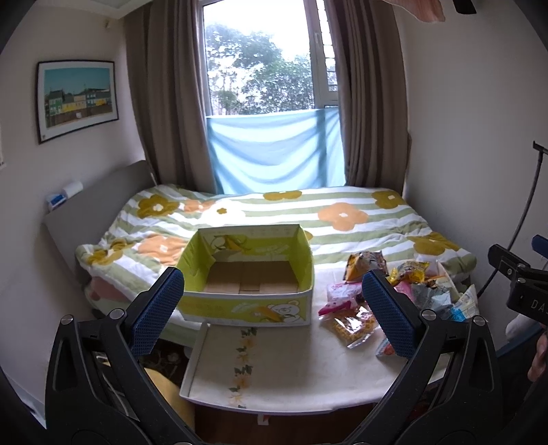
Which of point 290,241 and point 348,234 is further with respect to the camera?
point 348,234

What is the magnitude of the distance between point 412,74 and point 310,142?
992 millimetres

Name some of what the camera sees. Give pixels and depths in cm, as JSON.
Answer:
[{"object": "yellow box", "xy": [247, 273], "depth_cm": 60.5}]

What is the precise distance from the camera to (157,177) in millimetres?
1551

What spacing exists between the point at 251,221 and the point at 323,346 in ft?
3.197

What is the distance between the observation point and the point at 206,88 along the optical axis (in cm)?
144.5

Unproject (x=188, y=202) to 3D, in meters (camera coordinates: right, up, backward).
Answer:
(-0.642, 0.069, -1.499)

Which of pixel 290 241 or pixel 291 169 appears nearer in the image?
pixel 290 241

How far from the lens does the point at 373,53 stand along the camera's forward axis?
3.506 feet

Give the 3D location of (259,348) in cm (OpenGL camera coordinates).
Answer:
(-2.9, -28.9, -37.4)

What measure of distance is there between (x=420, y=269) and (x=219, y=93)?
1774mm

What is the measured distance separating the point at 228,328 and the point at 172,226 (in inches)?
37.27

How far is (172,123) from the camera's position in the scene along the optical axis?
142.8cm

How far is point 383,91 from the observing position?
1202 millimetres

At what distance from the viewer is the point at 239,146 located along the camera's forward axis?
62.98 inches

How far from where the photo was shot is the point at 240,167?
1665 millimetres

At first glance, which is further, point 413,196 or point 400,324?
point 413,196

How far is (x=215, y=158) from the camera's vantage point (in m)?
1.640
